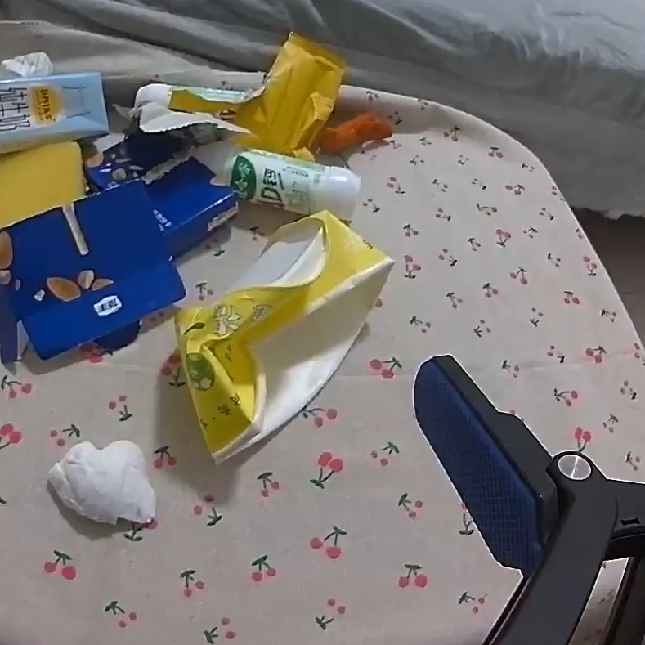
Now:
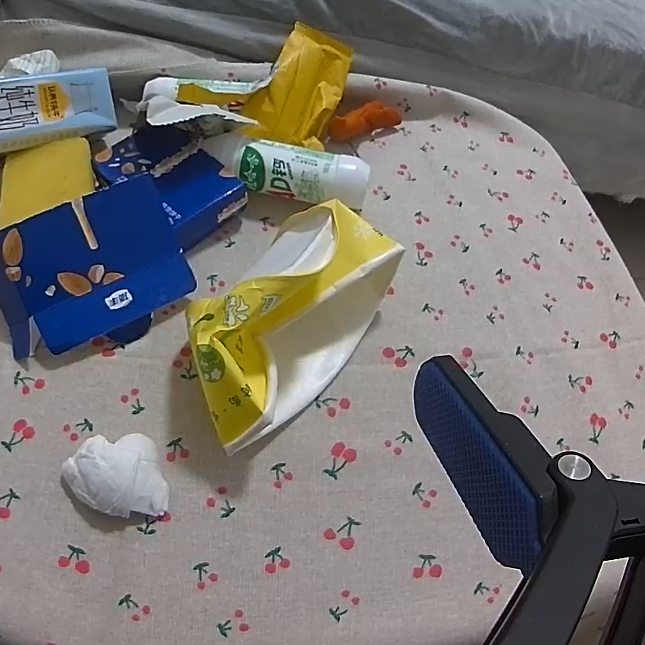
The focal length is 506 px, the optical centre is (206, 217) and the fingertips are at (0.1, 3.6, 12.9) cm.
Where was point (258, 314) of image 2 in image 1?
[248, 324]
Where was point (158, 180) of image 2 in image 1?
[149, 187]
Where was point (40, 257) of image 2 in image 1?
[30, 261]
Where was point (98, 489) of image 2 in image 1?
[86, 495]
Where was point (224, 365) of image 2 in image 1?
[214, 374]
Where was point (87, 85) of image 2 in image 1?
[80, 89]
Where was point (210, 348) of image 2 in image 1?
[200, 357]
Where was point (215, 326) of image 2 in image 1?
[205, 335]
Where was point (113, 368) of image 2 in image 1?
[100, 374]
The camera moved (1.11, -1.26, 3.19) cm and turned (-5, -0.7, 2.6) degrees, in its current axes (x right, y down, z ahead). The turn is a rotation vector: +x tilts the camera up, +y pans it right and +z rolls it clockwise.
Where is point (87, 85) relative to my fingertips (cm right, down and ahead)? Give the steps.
Match in image 1: (80, 89)
Lens distortion: too large to triangulate
Estimated depth ≈ 33.8 cm
Right of the camera ≈ -8.4 cm
Down from the camera ≈ -9.2 cm
Offset = (right, down, depth) - fingertips = (-8.4, -9.2, 33.8) - (0.1, 3.6, 12.9) = (-8.5, -12.8, 20.9) cm
Between the fingers? no
